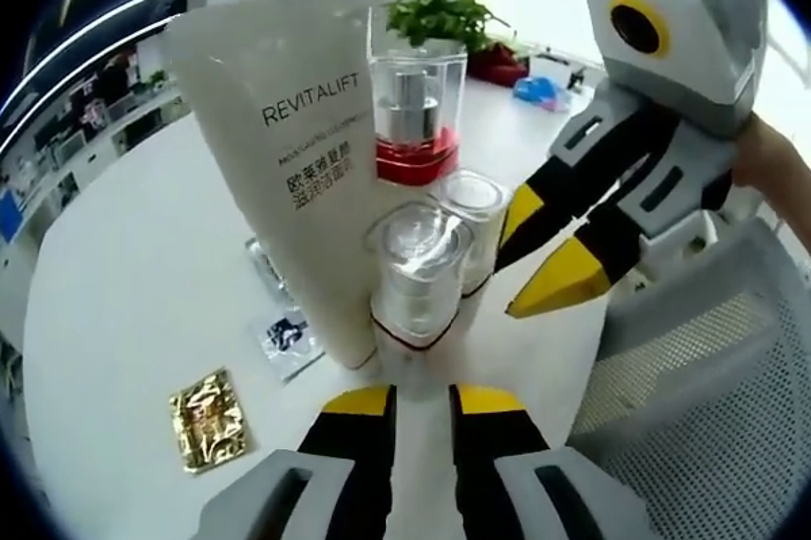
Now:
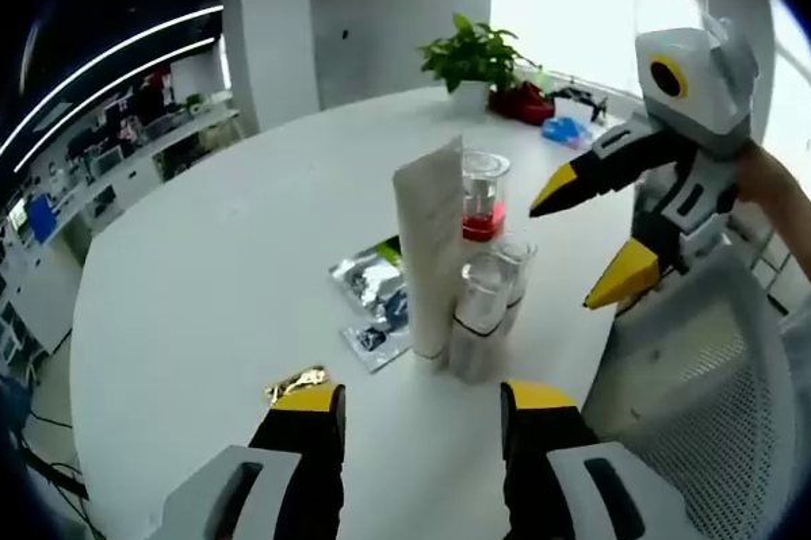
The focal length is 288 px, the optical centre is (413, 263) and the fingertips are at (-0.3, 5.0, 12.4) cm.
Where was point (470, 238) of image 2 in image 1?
[395, 180]
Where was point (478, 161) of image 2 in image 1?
[403, 50]
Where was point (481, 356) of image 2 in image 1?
[423, 364]
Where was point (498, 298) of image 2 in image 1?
[439, 288]
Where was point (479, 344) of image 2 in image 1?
[417, 354]
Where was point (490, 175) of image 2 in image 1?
[427, 70]
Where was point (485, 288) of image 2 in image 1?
[415, 276]
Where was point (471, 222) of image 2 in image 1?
[397, 151]
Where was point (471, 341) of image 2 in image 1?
[404, 350]
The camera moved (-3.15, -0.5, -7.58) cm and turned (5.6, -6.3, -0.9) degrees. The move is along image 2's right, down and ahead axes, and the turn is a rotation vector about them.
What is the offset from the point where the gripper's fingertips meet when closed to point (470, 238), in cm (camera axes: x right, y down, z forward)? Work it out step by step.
Same point in image 1: (395, 180)
Lens distortion: small
With the camera's turn undone = (395, 180) rotated by (-5.6, 6.3, 0.9) degrees = (428, 210)
Shift in x = 428 - 470 = -42 px
Pixels from centre = 428 - 413 = 15 px
Depth = (focal length * move right - pixels from centre * move ahead) / shift = (288 * (-3.15) - 15 * (-7.58)) / (-42) = (-907.2 - (-113.7)) / (-42) = -793.5 / (-42) = 18.9 cm
Right of the camera = (x - centre x) * depth / focal length = (470 - 413) * 18.9 / 288 = 3.7 cm
Down from the camera = (y - centre y) * depth / focal length = (238 - 263) * 18.9 / 288 = -1.6 cm
Offset = (right, down, depth) - fingertips = (3.7, -1.6, 18.9) - (-0.3, 5.0, 12.4) = (4.0, -6.6, 6.5) cm
Would the fingertips close on that exact spot? no
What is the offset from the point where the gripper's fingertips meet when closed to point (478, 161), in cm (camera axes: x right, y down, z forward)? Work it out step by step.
Same point in image 1: (403, 50)
Lens distortion: too large to triangulate
Estimated depth ≈ 17.2 cm
Right of the camera ≈ 4.2 cm
Down from the camera ≈ -6.5 cm
Offset = (right, down, depth) - fingertips = (4.2, -6.5, 17.2) - (-0.3, 5.0, 12.4) = (4.5, -11.5, 4.8) cm
Would the fingertips close on that exact spot? no
